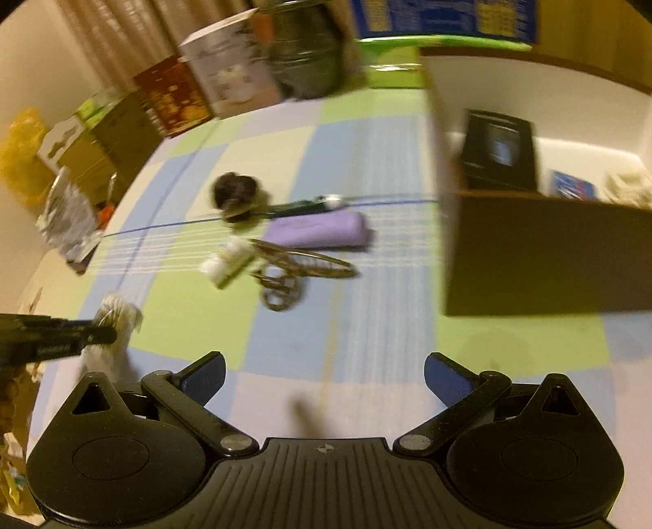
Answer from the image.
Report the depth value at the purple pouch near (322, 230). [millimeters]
263 mm

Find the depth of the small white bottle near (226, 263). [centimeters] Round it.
27 cm

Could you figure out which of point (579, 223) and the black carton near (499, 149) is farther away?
the black carton near (499, 149)

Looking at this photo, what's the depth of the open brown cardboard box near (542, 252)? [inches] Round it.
5 in

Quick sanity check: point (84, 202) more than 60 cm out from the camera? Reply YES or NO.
YES

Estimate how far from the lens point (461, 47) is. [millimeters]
223 mm

